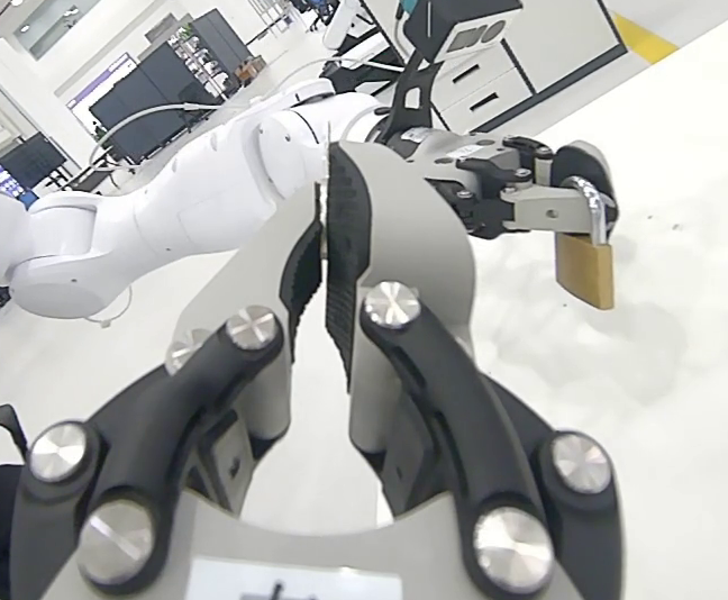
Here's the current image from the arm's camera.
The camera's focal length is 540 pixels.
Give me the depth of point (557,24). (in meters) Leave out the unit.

1.916

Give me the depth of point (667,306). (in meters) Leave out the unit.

0.346

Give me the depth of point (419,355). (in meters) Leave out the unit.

0.096

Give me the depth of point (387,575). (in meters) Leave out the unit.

0.075

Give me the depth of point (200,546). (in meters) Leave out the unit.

0.076

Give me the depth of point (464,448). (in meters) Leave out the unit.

0.085

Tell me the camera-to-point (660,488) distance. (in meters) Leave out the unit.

0.283

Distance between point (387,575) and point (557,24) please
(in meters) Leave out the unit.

2.251

